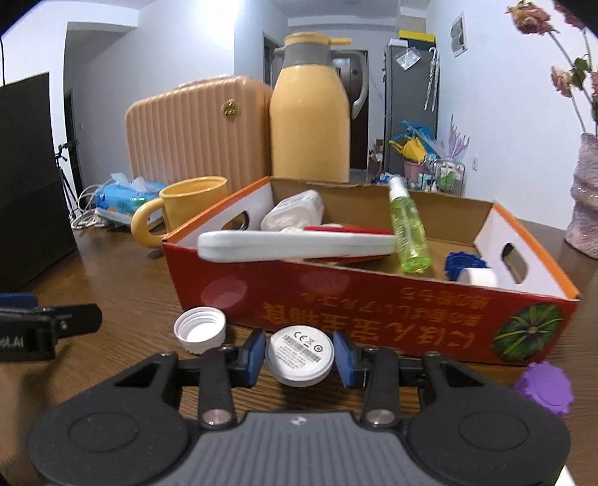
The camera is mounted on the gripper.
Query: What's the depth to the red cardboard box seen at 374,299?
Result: 16.7 cm
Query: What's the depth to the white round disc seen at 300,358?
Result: 13.2 cm
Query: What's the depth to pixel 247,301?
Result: 20.2 cm
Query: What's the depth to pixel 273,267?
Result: 17.6 cm
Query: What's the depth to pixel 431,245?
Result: 34.4 cm
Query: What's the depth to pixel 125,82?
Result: 228.1 cm
